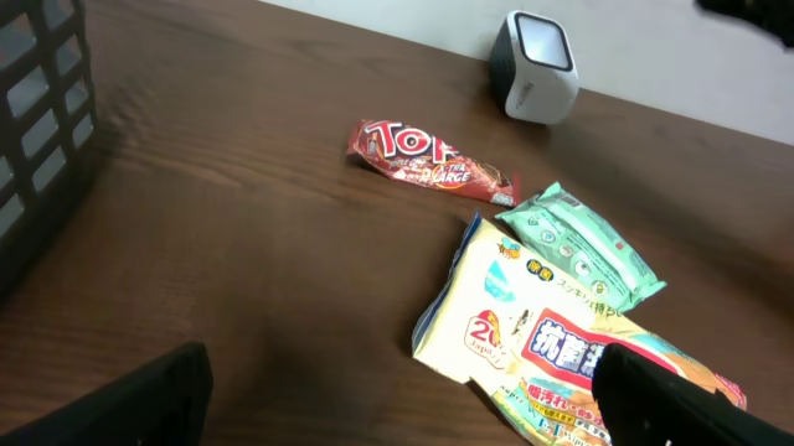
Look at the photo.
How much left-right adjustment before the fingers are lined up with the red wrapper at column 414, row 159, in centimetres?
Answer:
right 1.3
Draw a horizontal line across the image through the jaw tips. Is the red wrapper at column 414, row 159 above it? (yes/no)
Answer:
Yes.
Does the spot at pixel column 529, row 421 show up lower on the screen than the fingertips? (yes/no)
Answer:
Yes.
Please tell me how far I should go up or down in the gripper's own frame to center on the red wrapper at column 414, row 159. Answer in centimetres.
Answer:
down 2.7
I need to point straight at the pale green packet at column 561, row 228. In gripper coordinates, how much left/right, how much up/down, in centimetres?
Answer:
right 13.1, then down 7.4
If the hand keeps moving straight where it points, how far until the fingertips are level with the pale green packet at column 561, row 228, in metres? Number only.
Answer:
0.219
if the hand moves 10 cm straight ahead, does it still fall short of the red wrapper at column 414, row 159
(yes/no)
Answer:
Yes.
